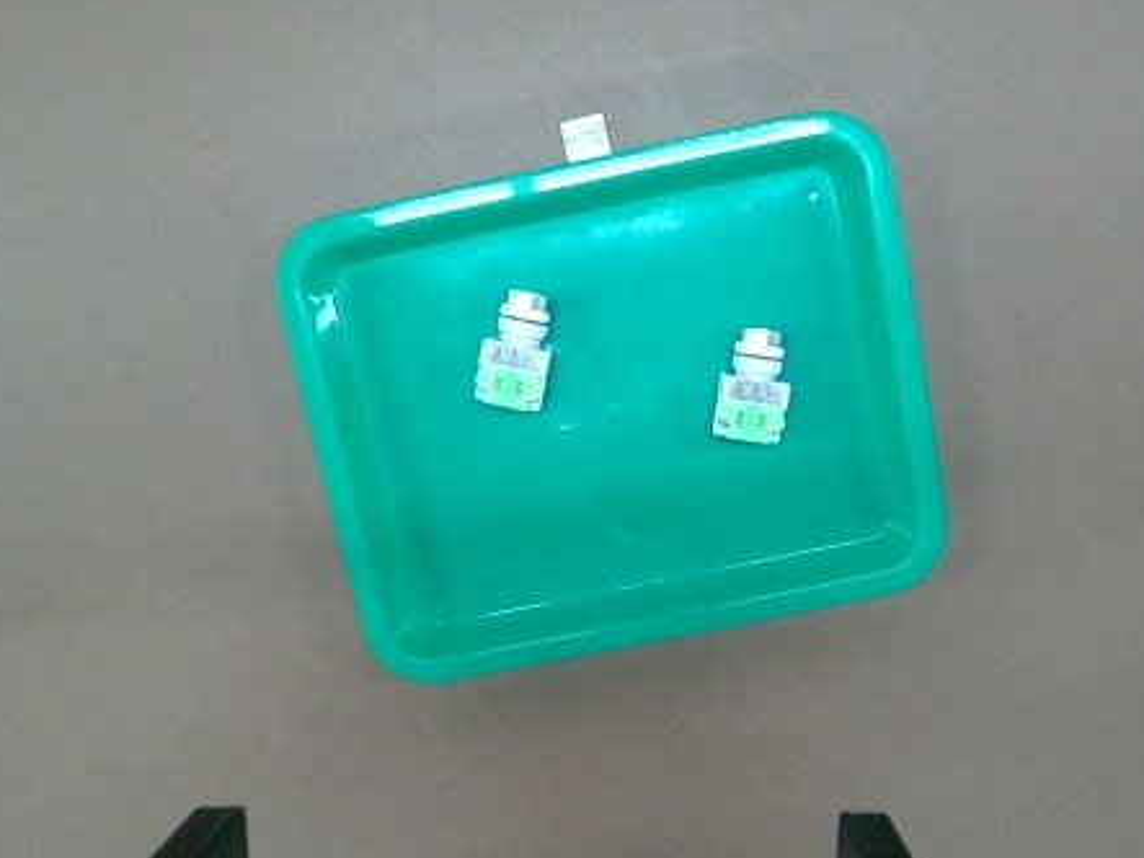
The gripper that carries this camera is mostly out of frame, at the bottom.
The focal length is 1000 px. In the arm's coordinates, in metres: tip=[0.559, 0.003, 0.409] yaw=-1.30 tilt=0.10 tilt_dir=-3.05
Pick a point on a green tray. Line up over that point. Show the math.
Green tray: pixel (592, 523)
Going straight down, the gripper lands at: (604, 431)
Error right in the image ≈ -0.009 m
Error up in the image ≈ -0.054 m
Image right, in the arm's axes = (cos(yaw), sin(yaw)) = (cos(-1.30), sin(-1.30)) = (0.267, -0.964)
Image up, in the arm's axes = (-sin(yaw), cos(yaw)) = (0.964, 0.267)
Move = error right · image right + error up · image up = -0.009 · (0.267, -0.964) + (-0.054) · (0.964, 0.267) = (-0.054, -0.006) m
Target = tip + move = (0.559, 0.003) + (-0.054, -0.006) = (0.505, -0.003) m
Length of the move = √((-0.054)² + (-0.006)²) = 0.054 m
Lined up to begin with (within 0.02 m)? 0.054 ≥ 0.02, so no
